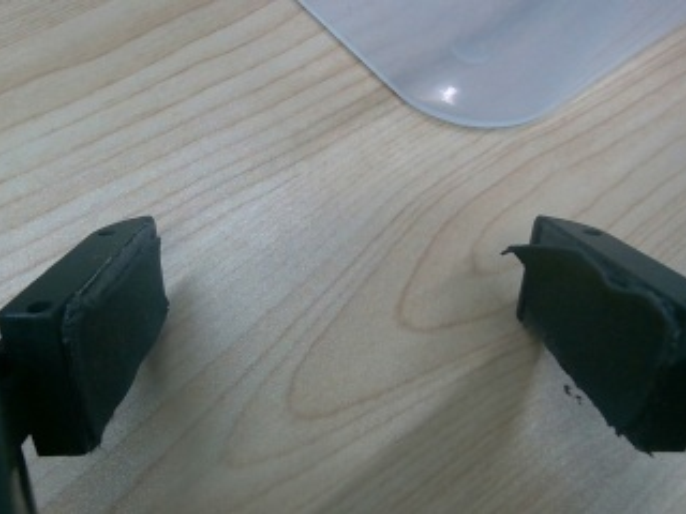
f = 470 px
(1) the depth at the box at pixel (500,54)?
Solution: about 13.8 centimetres
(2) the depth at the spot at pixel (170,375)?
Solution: about 9.4 centimetres
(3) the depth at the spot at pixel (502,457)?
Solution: about 9.3 centimetres
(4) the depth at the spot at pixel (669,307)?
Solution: about 6.4 centimetres
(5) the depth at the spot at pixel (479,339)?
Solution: about 10.3 centimetres
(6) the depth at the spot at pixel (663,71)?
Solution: about 14.0 centimetres
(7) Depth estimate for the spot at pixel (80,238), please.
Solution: about 10.5 centimetres
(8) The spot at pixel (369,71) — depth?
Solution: about 13.2 centimetres
